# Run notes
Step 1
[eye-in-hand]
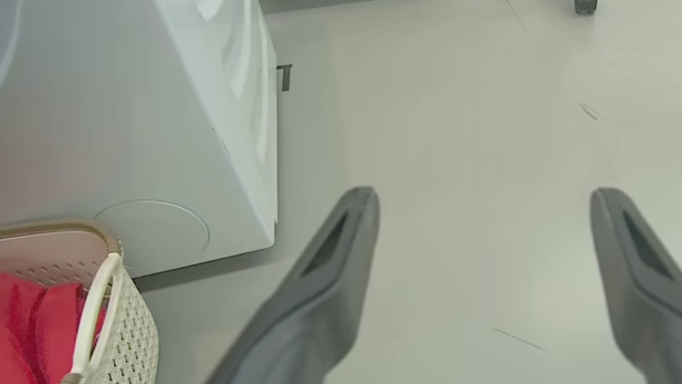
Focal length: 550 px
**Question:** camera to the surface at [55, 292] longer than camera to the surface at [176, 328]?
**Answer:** No.

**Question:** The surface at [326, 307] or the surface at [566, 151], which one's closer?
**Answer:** surface at [326, 307]

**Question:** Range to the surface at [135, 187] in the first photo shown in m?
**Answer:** 0.58

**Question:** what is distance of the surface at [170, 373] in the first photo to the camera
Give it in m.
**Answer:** 0.61

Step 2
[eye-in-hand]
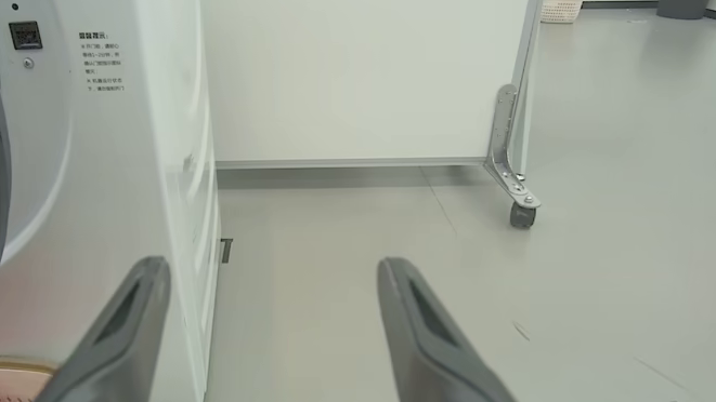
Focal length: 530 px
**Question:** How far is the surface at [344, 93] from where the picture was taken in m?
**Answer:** 1.14

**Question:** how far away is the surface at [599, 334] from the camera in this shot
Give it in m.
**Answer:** 0.86

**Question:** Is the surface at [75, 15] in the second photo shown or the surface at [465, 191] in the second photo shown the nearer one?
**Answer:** surface at [75, 15] in the second photo shown

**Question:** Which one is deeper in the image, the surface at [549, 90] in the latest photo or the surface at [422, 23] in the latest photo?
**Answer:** surface at [549, 90] in the latest photo

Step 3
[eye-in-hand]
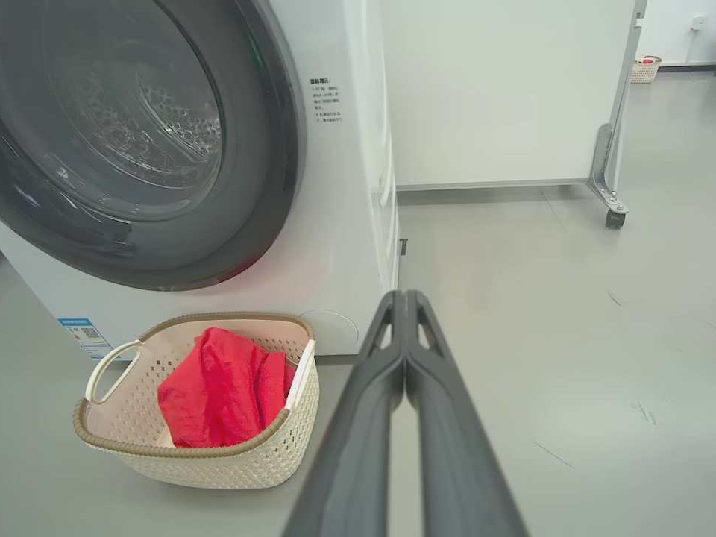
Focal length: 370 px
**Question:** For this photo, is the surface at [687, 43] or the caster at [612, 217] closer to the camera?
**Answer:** caster at [612, 217]

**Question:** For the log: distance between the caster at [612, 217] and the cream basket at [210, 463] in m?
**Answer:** 1.08

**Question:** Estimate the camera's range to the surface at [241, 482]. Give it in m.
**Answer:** 0.49

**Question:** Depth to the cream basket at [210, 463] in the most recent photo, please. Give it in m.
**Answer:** 0.45

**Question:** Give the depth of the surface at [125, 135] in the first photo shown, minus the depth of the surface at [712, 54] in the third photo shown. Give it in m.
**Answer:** -2.23

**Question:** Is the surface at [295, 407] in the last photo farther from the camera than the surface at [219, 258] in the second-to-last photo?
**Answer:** No.

